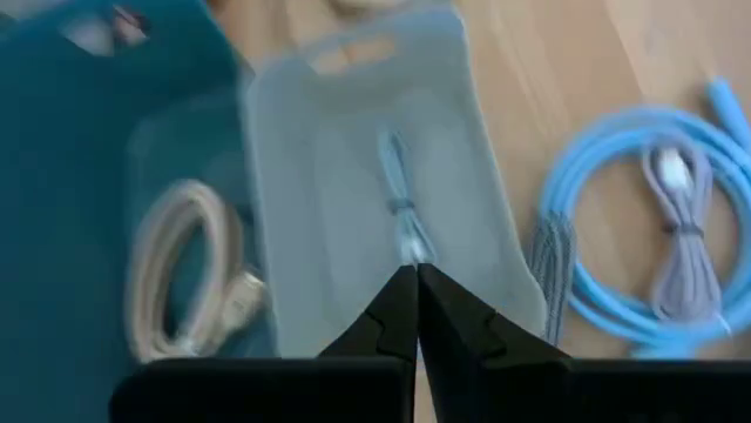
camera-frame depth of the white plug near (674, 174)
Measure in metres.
0.219 metres
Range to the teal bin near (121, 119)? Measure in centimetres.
32.9 centimetres
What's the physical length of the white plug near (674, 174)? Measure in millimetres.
26 millimetres
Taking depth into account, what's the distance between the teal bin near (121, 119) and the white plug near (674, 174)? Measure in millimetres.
416 millimetres
